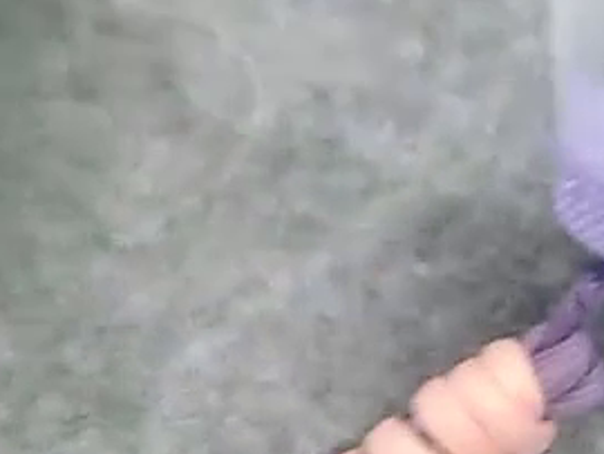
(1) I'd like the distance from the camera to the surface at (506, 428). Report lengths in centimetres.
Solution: Roughly 12.5cm
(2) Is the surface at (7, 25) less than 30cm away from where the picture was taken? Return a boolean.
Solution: True
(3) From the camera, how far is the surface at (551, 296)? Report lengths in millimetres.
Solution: Roughly 128mm
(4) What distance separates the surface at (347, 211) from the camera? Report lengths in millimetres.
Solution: Roughly 127mm
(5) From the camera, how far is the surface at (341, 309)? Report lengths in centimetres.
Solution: Roughly 13.1cm
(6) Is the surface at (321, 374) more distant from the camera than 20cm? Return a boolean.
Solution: False
